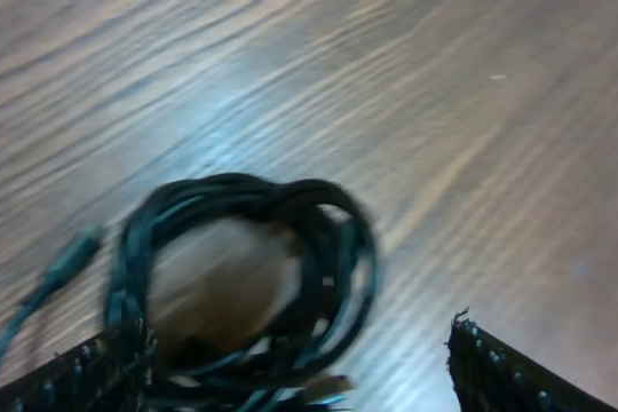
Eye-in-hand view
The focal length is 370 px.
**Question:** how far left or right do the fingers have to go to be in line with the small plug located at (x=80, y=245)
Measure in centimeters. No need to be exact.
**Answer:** Left by 10 centimeters

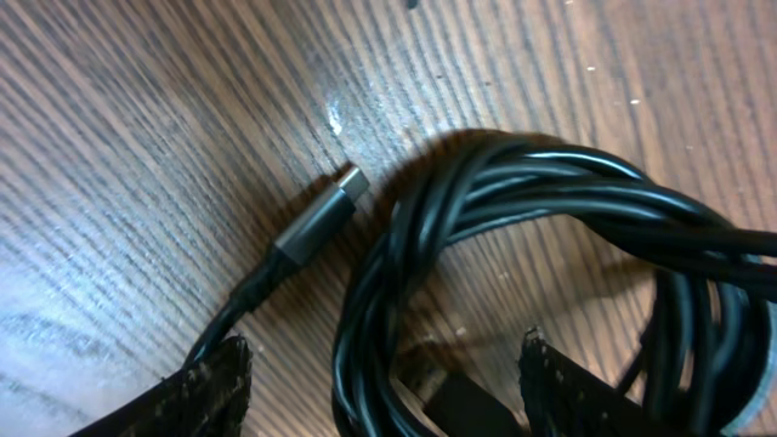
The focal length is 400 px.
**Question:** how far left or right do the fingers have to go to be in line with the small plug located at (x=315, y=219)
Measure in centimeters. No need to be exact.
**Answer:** Left by 2 centimeters

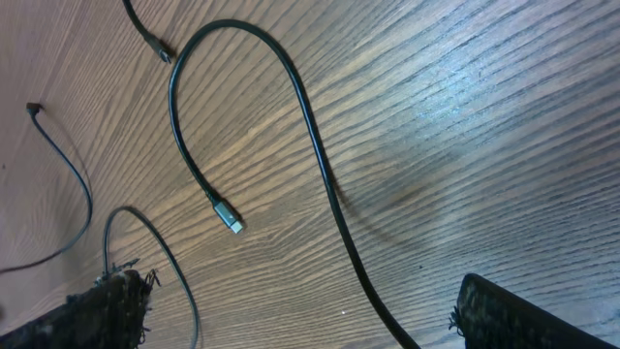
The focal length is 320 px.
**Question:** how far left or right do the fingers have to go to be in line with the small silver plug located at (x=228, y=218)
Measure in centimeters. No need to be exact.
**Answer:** Left by 6 centimeters

